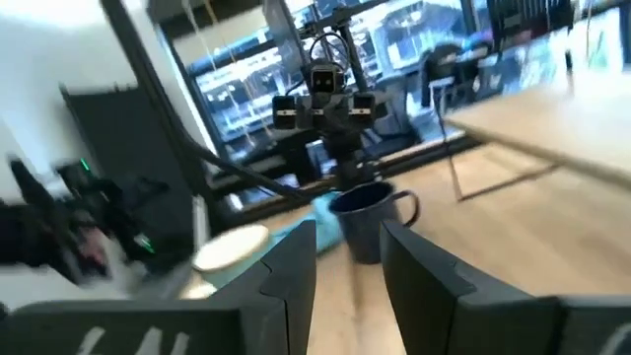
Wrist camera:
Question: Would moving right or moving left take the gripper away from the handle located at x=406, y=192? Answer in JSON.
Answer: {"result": "left"}

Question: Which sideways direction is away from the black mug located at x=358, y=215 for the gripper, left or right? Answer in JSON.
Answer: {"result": "left"}

